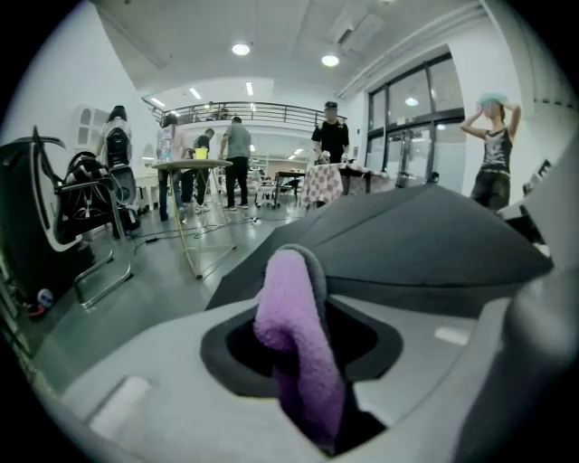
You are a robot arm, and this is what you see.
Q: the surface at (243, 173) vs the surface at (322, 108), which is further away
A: surface at (322, 108)
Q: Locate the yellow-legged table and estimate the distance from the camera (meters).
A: (192, 165), 0.6 m
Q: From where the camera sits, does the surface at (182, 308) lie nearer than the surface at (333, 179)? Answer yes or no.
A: yes
